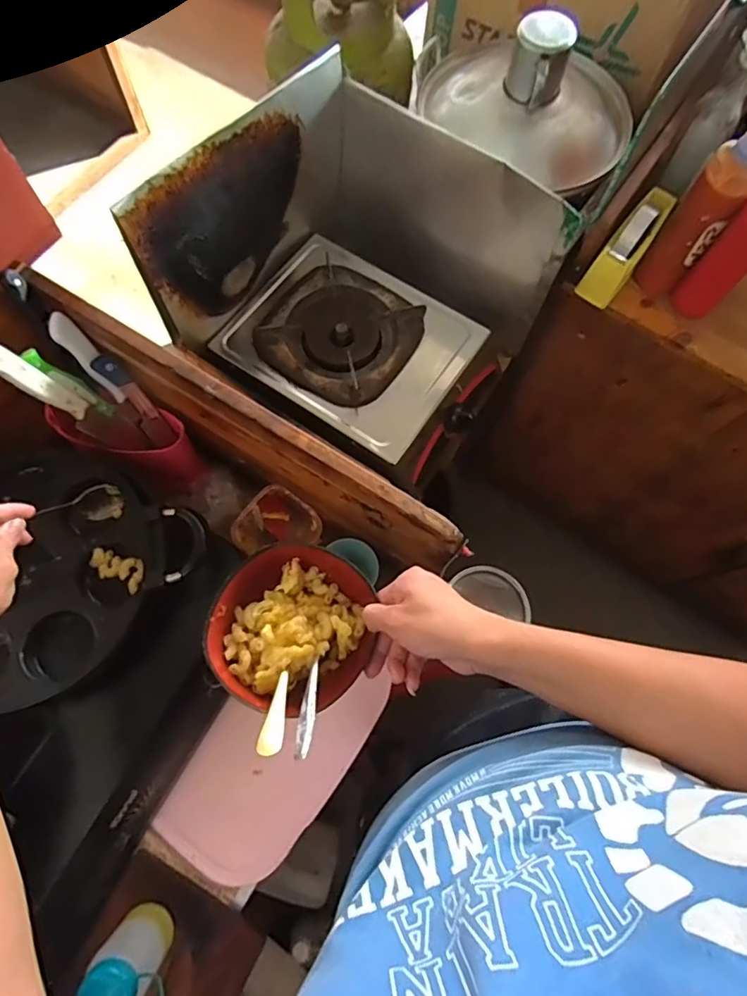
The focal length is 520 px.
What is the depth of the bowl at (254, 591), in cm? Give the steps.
Endpoints: (292, 545), (292, 717)
Physical size ≈ 16.6 cm
Apparent size = 717 − 545 = 172 px
Depth = focal length × physical size / apparent size = 520 × 16.6 / 172 = 50.2 cm
